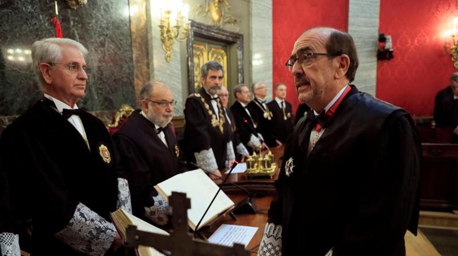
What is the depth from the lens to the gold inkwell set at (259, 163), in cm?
271.7
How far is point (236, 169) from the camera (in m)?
3.062
